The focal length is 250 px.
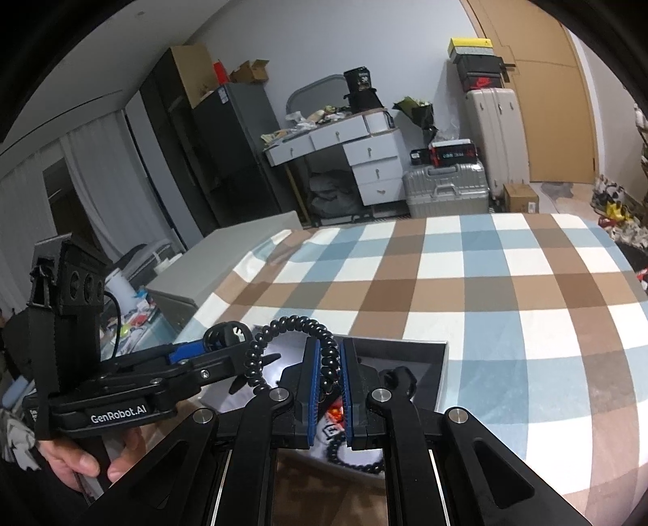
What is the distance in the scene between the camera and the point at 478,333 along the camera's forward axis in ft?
0.695

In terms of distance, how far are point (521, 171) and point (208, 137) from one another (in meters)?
2.370

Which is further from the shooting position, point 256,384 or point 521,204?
point 521,204

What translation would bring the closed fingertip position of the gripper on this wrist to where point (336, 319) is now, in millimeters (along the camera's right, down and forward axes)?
(7, 11, 178)

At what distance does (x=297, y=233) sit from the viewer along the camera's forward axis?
57.0 cm

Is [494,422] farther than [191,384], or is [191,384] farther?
[494,422]

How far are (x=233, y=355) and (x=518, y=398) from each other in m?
0.215

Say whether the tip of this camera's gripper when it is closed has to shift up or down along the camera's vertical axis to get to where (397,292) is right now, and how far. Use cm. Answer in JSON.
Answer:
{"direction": "up", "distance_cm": 2.3}

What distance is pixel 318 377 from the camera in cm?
9.6

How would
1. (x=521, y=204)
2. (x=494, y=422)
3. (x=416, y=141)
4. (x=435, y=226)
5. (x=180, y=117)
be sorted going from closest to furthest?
(x=494, y=422) → (x=435, y=226) → (x=521, y=204) → (x=416, y=141) → (x=180, y=117)

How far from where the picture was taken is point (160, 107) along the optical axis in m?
1.708

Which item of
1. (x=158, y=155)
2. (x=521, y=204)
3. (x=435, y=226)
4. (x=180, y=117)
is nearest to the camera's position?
(x=435, y=226)

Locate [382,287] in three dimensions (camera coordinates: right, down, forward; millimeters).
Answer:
(69, 8, 329)

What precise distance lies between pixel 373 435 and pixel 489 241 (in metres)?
0.361

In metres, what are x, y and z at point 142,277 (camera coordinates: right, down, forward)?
(-1.214, -0.023, 1.285)

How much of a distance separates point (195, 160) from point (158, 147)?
0.678 metres

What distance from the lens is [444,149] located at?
105.4 centimetres

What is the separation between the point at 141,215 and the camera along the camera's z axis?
2487 mm

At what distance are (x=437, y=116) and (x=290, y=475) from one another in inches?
81.31

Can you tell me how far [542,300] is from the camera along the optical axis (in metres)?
0.203

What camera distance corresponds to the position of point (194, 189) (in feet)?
7.458

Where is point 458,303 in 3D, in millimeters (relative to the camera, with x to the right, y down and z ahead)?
(144, 25, 255)

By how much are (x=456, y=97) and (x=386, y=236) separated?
1718 mm

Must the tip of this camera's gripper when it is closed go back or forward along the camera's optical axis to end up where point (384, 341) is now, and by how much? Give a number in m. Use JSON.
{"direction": "forward", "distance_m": 0.044}

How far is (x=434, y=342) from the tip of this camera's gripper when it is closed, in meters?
0.073

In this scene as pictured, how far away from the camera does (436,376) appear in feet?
0.527

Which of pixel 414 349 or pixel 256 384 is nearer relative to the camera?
pixel 256 384
